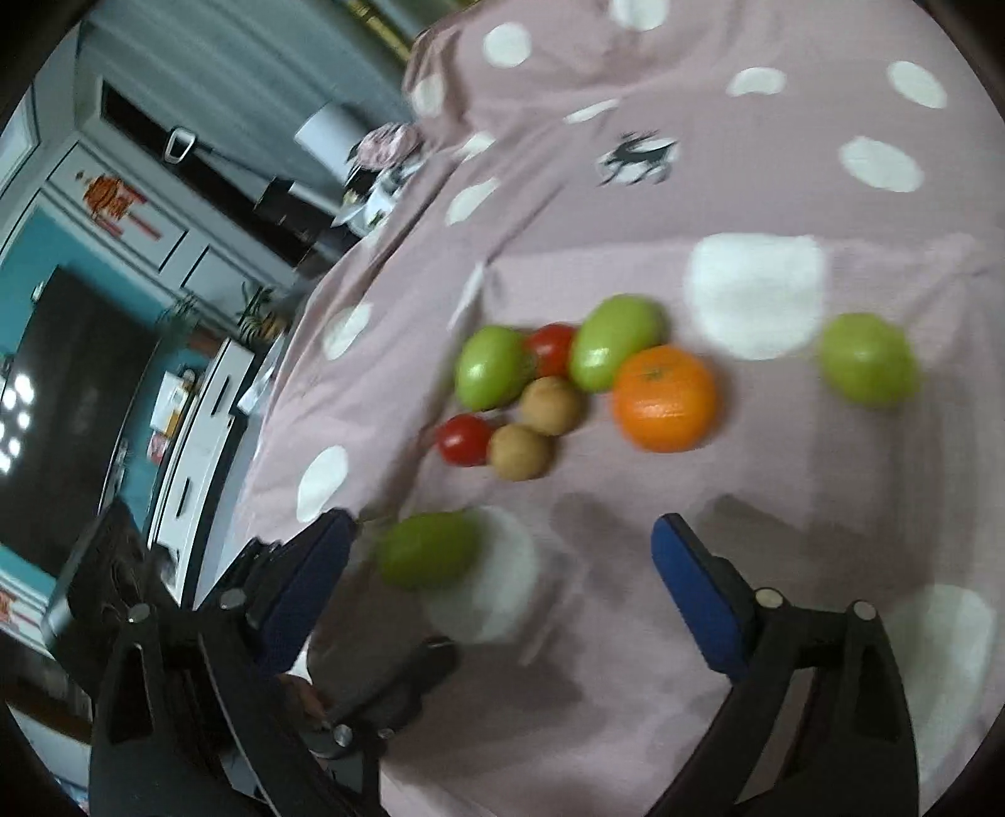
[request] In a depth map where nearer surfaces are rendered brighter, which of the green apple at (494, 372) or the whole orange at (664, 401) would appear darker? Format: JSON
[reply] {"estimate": "the green apple"}
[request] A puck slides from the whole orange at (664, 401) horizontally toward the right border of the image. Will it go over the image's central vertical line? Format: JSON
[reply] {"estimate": "no"}
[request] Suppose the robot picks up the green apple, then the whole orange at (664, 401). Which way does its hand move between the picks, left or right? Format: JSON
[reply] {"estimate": "right"}
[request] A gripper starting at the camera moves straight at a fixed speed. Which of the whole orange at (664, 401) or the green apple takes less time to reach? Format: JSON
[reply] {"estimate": "the whole orange"}
